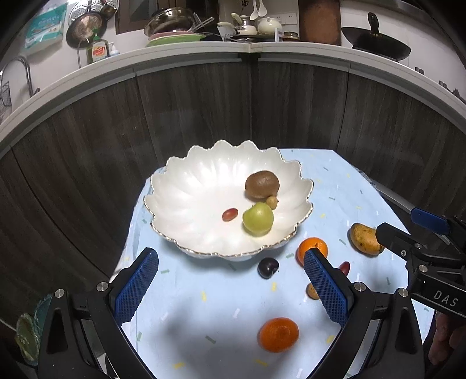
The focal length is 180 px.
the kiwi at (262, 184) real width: 6.3 centimetres
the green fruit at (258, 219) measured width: 4.8 centimetres
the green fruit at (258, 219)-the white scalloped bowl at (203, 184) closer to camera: the green fruit
